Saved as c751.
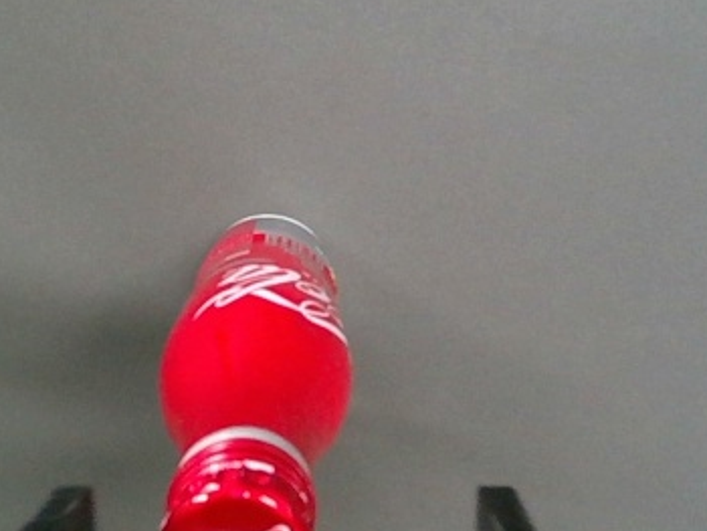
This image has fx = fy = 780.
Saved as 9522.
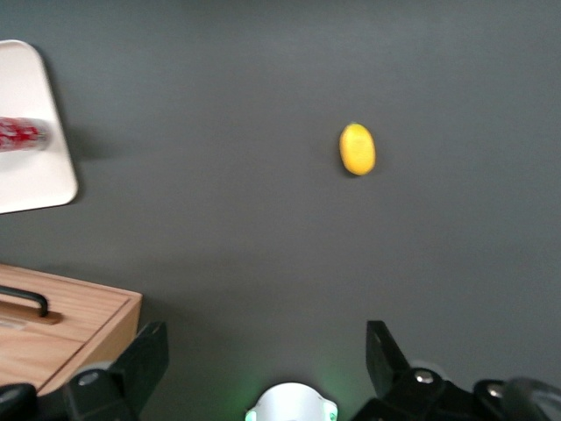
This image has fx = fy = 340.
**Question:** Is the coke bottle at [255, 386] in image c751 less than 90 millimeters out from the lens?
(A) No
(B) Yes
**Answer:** A

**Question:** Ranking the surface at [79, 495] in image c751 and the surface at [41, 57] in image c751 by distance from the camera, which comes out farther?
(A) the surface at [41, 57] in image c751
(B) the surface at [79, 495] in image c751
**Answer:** A

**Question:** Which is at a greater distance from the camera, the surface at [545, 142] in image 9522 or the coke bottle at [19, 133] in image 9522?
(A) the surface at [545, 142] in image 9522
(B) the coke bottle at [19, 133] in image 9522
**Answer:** A

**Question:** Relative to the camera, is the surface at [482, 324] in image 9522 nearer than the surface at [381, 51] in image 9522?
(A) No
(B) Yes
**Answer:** A

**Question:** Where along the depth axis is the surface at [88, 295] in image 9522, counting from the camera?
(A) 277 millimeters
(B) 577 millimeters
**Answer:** B

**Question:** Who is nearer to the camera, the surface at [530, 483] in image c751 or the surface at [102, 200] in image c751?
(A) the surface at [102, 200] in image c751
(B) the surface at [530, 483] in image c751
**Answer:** A

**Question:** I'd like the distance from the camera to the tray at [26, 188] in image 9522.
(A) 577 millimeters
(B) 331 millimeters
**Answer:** A

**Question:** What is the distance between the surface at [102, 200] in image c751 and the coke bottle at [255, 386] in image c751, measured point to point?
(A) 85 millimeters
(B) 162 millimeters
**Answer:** B

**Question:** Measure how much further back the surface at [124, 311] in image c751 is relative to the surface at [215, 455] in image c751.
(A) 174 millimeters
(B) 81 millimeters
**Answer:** A

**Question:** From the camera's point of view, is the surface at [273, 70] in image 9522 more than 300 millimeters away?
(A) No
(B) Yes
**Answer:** B

